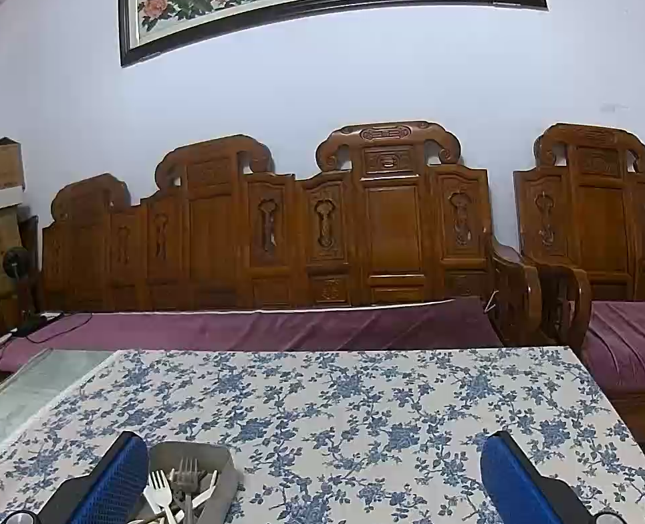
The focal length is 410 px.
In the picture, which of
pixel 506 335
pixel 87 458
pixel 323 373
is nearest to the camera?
pixel 87 458

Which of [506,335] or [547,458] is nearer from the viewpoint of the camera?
[547,458]

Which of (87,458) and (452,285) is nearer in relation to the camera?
(87,458)

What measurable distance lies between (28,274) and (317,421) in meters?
1.830

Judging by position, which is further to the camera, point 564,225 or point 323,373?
point 564,225

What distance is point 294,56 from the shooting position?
58.03 inches

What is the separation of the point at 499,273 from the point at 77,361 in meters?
1.218

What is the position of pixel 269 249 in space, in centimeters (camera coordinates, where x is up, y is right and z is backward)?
(4.8, -19.8, -154.8)

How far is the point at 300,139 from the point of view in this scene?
60.41 inches

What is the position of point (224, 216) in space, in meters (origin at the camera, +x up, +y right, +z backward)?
(0.184, -0.383, -1.596)

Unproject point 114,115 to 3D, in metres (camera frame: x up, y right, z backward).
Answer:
(0.719, -0.957, -1.678)

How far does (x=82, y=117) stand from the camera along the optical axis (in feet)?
5.629

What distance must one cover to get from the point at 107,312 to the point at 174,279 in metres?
0.419

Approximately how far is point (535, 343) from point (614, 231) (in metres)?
0.803

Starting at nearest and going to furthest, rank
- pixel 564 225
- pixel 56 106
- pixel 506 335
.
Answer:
pixel 506 335
pixel 564 225
pixel 56 106

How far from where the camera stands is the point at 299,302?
1512mm

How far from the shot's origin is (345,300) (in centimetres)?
147.5

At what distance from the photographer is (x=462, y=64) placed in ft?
4.428

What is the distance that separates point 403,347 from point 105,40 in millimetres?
1920

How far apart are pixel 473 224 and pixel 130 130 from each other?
1506mm

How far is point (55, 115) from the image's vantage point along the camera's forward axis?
68.81 inches

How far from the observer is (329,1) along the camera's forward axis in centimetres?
139.3

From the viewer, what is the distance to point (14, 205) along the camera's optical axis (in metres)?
1.745
